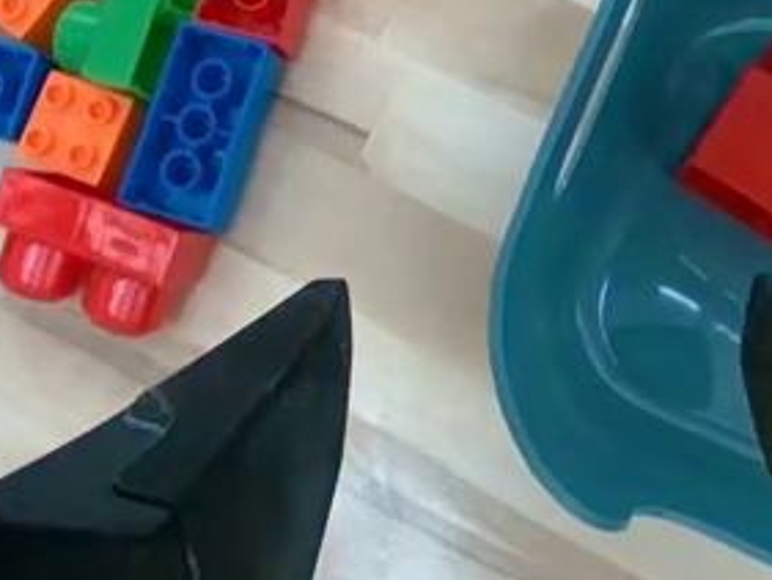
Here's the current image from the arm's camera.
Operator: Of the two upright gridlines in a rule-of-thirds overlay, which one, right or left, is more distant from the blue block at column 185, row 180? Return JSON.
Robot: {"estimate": "right"}
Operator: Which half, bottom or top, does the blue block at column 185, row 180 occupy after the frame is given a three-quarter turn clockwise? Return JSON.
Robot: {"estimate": "bottom"}
